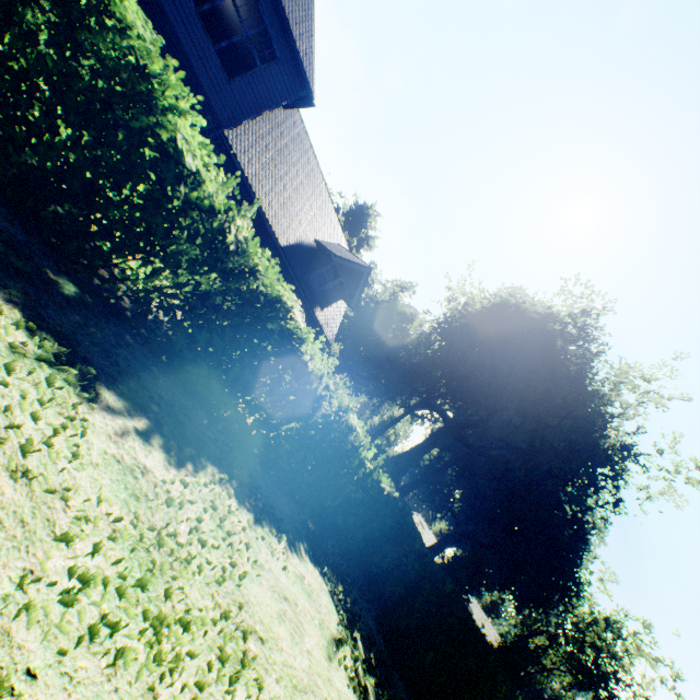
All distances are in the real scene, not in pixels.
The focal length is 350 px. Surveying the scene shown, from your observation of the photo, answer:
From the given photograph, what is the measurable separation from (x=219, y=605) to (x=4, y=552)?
2.13 m

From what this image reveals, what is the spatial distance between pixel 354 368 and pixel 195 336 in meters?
63.4

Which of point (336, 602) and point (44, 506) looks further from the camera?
point (336, 602)

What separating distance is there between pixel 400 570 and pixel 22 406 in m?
12.3

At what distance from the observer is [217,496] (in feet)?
14.7

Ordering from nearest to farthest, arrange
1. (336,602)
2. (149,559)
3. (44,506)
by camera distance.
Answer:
(44,506)
(149,559)
(336,602)

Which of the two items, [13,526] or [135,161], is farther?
[135,161]

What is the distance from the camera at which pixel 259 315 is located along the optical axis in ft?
19.9

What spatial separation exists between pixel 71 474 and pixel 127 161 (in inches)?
139

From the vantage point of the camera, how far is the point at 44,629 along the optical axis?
2.13 meters

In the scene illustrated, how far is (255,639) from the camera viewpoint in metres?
3.76

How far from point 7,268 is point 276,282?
10.1 feet

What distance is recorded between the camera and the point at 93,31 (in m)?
3.38

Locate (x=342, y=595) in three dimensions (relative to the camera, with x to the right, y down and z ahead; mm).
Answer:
(-162, 5582, 7957)

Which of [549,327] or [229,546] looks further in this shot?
[549,327]

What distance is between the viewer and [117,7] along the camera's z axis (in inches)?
141

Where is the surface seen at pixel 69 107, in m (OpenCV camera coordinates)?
(-3.10, -2.67, 3.86)

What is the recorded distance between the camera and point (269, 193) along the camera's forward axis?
47.7 feet

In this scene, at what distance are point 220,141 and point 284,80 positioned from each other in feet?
10.3

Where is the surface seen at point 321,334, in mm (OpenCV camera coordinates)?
(-1501, -821, 18125)

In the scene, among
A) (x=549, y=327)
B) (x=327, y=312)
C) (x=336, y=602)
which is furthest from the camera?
(x=549, y=327)

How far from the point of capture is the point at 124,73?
3.88m

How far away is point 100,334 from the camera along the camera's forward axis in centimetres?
423
